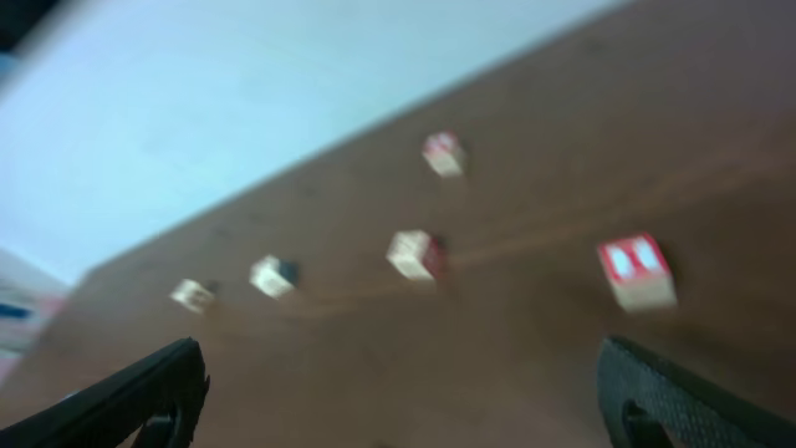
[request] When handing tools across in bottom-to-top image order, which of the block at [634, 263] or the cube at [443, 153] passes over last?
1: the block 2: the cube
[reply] 2: the cube
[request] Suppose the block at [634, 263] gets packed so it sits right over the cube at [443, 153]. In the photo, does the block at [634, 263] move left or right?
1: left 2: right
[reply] 1: left
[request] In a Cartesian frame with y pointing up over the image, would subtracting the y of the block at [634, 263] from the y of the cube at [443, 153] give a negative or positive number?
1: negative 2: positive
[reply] 2: positive
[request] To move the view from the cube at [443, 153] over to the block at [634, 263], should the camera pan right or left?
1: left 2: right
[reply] 2: right
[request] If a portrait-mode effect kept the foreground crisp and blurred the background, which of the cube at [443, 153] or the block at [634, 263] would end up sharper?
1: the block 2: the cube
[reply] 1: the block
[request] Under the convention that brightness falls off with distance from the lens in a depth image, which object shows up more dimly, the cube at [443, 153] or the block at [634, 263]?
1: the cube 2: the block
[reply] 1: the cube
